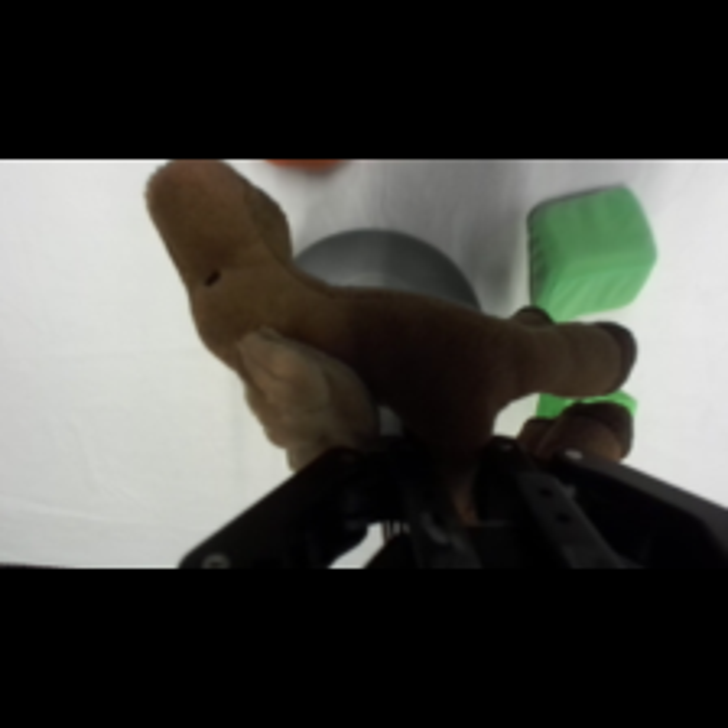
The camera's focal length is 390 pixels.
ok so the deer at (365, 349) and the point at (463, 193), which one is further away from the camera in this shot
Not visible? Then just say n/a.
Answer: the point at (463, 193)
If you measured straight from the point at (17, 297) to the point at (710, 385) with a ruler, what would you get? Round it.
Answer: approx. 65 cm
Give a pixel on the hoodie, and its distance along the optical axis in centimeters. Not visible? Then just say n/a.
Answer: n/a
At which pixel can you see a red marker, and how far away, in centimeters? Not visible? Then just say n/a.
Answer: n/a
